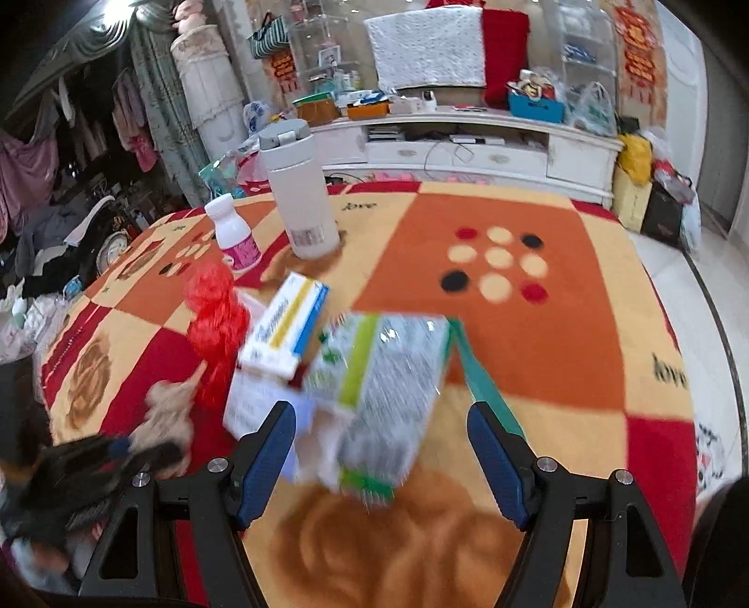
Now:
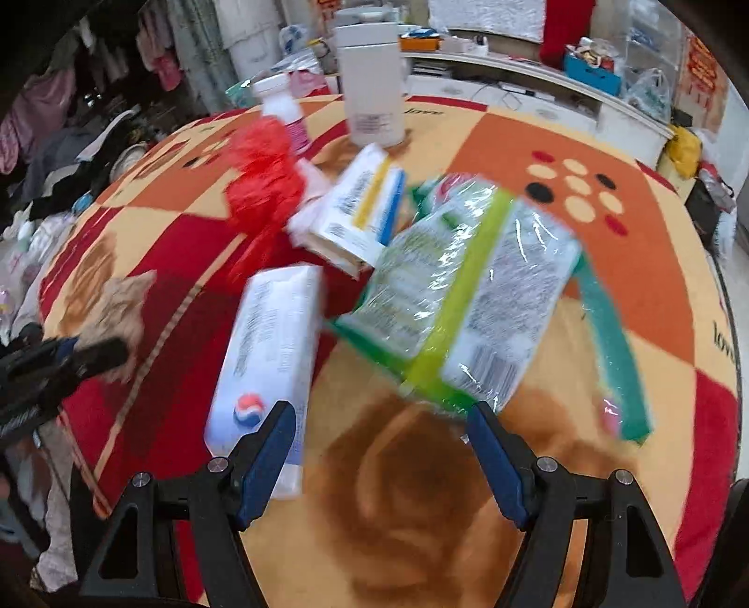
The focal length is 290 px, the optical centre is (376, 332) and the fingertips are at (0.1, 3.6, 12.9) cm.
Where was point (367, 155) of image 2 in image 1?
[289, 283]
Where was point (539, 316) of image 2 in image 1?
[417, 410]
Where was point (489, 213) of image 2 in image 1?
[360, 340]
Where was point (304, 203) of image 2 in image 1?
[248, 335]
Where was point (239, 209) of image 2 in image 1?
[199, 347]
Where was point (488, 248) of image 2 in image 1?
[363, 365]
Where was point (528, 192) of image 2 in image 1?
[441, 284]
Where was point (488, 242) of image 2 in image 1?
[362, 361]
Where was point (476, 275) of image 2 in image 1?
[357, 388]
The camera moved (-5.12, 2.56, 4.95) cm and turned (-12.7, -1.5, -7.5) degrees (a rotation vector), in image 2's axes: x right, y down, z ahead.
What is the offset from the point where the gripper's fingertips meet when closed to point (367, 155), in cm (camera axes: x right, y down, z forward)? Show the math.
Same point in image 1: (289, 283)
Lens distortion: noticeable, but triangulation still works here
Corrected for the turn = (289, 283) rotated by (12.7, 1.5, 7.5) degrees = (303, 202)
Disparity in x = 303 − 367 = -64 px
Pixels from centre = 303 − 376 = -73 px
Depth = (focal length × move right − pixels from centre × move ahead) / disparity = (290 × (-5.12) − (-73) × 4.95) / (-64) = (-1484.8 − (-361.35)) / (-64) = -1123.45 / (-64) = 17.6 cm
Right of the camera ≈ -0.6 cm
Down from the camera ≈ -12.5 cm
From the fingertips = (right, down, depth) − fingertips = (-0.6, -12.5, 17.6) − (0.1, 3.6, 12.9) = (-0.7, -16.1, 4.7) cm
Between the fingers? no
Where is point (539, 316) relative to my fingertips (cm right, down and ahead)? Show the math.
Same point in image 1: (417, 410)
Lens distortion: too large to triangulate
Depth ≈ 12.5 cm
Right of the camera ≈ 7.9 cm
Down from the camera ≈ -0.8 cm
From the fingertips = (right, down, depth) − fingertips = (7.9, -0.8, 12.5) − (0.1, 3.6, 12.9) = (7.8, -4.4, -0.4) cm
Between the fingers? no
